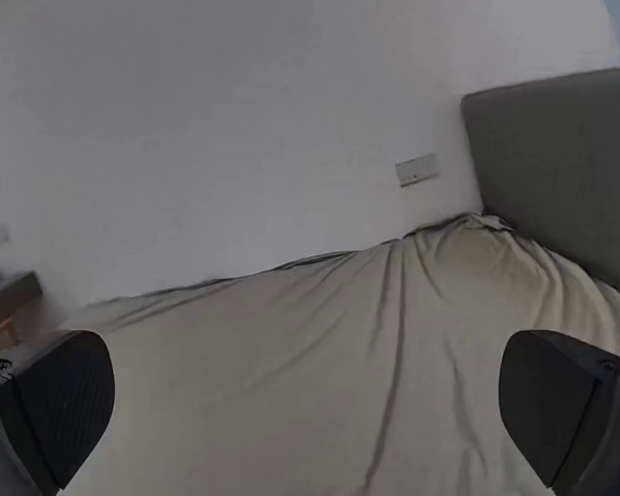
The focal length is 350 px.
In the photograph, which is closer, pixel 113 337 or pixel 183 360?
pixel 183 360

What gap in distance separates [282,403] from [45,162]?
1.538m

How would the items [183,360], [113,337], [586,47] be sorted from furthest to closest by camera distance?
[113,337] > [183,360] > [586,47]

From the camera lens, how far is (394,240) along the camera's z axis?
1.446 meters

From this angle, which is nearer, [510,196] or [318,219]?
[510,196]

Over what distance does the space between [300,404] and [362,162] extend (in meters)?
0.954

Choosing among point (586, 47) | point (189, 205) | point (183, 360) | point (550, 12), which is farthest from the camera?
point (189, 205)

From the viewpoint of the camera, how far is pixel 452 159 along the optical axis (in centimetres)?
134.1

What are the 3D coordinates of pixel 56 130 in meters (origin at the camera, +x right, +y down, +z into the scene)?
(-1.203, -0.488, 1.283)

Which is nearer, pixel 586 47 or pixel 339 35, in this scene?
pixel 586 47

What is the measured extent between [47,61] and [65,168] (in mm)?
536

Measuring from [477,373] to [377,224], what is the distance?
2.885 ft

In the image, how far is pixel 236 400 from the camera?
0.770 m

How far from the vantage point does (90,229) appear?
1450 mm

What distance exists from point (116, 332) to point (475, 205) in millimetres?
1586

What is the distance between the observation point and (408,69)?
1216 millimetres

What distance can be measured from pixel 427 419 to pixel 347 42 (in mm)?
1267

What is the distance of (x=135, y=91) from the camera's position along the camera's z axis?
4.045 feet

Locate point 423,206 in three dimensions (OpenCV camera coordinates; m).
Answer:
(0.479, -0.163, 1.411)

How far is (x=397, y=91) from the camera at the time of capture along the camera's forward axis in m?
1.247

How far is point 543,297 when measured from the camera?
74.9 centimetres

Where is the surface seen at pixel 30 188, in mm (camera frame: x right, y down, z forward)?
(-1426, -222, 1379)

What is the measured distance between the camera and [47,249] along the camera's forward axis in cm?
149.2
